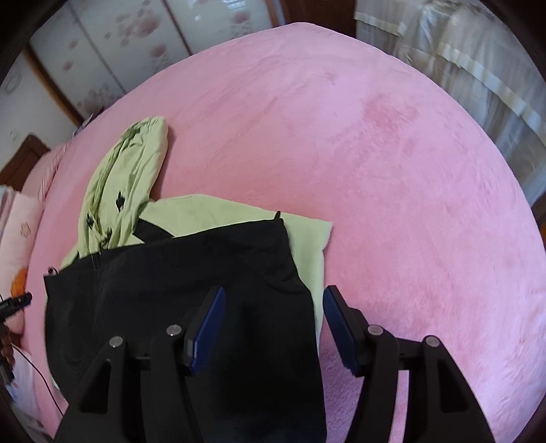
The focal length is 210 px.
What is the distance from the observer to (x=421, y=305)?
129 millimetres

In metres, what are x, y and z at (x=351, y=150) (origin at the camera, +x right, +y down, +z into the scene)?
(0.085, -0.093, 0.206)

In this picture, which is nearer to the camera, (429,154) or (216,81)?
(429,154)

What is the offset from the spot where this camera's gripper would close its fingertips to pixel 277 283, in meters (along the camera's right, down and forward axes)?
(0.001, 0.000, 0.028)

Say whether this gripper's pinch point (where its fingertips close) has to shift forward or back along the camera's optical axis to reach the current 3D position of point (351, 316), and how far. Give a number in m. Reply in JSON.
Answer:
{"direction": "back", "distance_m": 0.045}

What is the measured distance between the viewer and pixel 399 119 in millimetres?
209

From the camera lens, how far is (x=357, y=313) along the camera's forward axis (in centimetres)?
8.7

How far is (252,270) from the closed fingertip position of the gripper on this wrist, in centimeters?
4.1

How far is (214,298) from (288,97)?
307 millimetres

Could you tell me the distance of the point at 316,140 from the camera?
222 mm

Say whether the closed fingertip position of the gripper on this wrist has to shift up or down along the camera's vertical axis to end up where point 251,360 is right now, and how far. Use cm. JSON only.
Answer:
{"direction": "down", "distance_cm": 5.4}

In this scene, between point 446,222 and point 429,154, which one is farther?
point 429,154

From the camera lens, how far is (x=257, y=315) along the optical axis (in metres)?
0.15

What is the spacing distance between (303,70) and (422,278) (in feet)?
1.33

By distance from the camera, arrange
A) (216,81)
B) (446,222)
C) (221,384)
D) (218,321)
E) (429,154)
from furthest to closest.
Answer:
(216,81), (429,154), (446,222), (221,384), (218,321)

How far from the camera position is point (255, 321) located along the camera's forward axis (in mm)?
145

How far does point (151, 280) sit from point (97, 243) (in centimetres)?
18.4

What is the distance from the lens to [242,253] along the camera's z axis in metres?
0.17

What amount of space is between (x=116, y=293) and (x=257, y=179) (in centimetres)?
19.6

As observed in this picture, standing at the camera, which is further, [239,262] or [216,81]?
[216,81]

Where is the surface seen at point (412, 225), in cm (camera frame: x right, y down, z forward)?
(12.3, -0.9, 15.7)

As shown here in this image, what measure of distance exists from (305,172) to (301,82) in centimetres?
21.9

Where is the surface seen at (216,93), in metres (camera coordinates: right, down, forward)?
(-0.121, -0.296, 0.353)

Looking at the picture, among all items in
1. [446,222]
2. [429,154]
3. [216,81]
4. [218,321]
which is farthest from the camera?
[216,81]

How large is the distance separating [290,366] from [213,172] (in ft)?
0.71

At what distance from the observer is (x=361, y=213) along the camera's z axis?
174mm

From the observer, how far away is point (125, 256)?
0.18 metres
